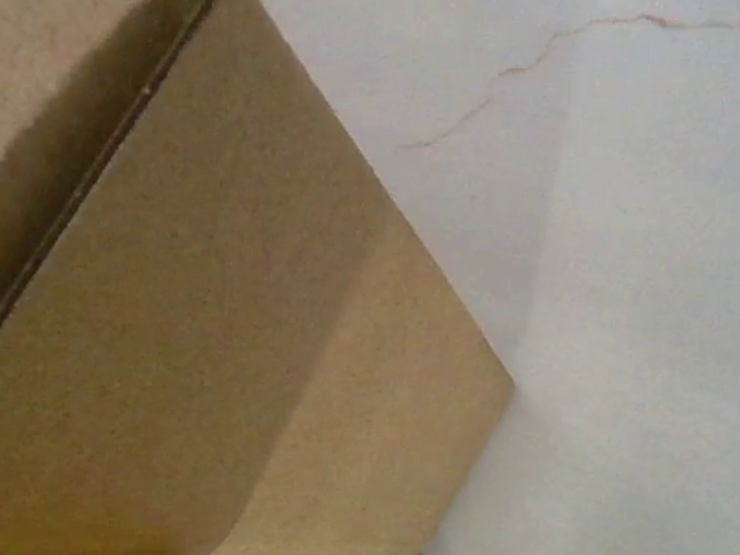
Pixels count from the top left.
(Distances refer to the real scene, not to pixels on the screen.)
**Distance between the point at column 709, row 301 and the point at column 294, row 367 please**
around 135 mm

**Find which of the point at column 406, row 89 and the point at column 709, row 301 lies farther from the camera.**
the point at column 406, row 89

**Of the point at column 255, row 56 and the point at column 333, row 98, which is a longer way from the camera?**
the point at column 333, row 98

**The point at column 294, row 367 vs the point at column 436, row 59, which is nearer the lens?**
the point at column 294, row 367

**What's the depth of the point at column 405, row 246 in this frame?**
around 107 mm

**what's the real distance the point at column 333, row 98 to the point at column 255, row 56**
around 182 mm

**In the actual world, the point at column 406, row 89 is how far from the point at column 405, row 246?**
around 142 mm

